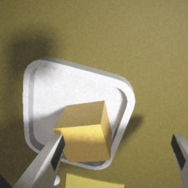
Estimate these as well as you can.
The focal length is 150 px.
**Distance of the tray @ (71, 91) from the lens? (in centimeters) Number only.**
17.3

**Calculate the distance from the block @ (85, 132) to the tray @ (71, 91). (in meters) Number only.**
0.056

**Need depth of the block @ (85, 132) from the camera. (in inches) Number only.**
5.3

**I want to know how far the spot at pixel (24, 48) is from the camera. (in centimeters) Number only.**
16.3

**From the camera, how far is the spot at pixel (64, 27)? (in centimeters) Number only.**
14.8

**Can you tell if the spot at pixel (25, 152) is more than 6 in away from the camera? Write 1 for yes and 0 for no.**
1

